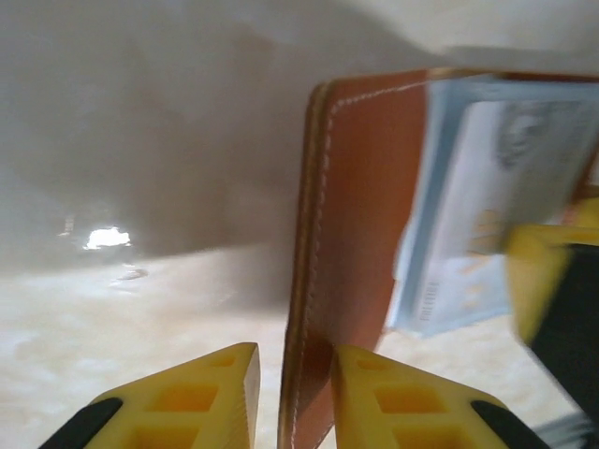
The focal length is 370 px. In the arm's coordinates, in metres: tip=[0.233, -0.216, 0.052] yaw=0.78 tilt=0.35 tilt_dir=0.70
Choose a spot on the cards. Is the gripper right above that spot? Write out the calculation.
Cards: at (496, 206)
Where the gripper would land: (293, 356)
Error right in the picture ≈ 0.080 m
Error up in the picture ≈ 0.024 m
Picture right, in the arm's axes = (cos(yaw), sin(yaw)) = (cos(0.78), sin(0.78)) = (0.711, 0.703)
Picture up, in the arm's axes = (-sin(yaw), cos(yaw)) = (-0.703, 0.711)
Move = error right × picture right + error up × picture up = 0.080 × (0.711, 0.703) + 0.024 × (-0.703, 0.711) = (0.040, 0.073) m
Goal = tip + move = (0.233, -0.216) + (0.040, 0.073) = (0.273, -0.143) m
Length of the move = √(0.040² + 0.073²) = 0.083 m
Lined up (within 0.02 m)? 0.083 ≥ 0.02, so no
